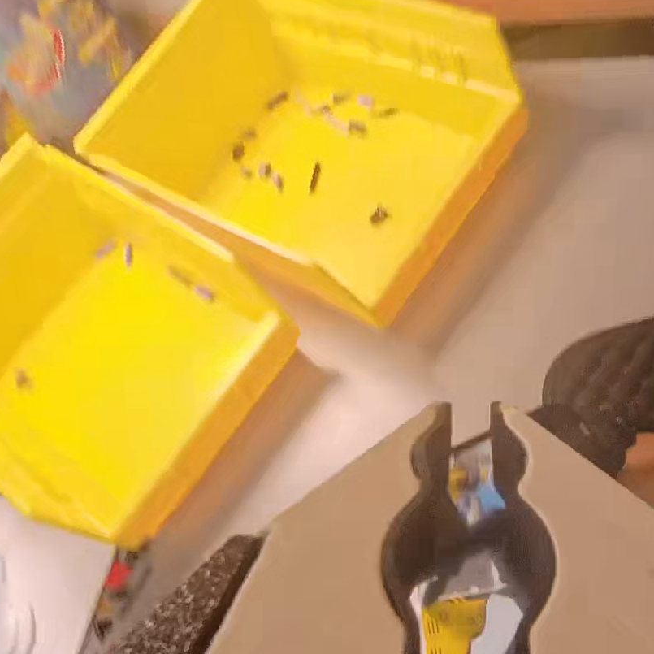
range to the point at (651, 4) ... 517 mm
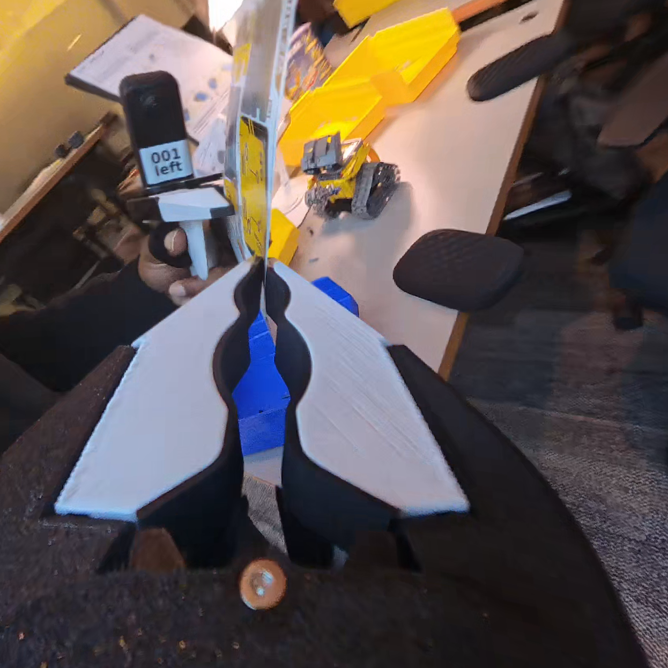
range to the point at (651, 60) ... 1553 mm
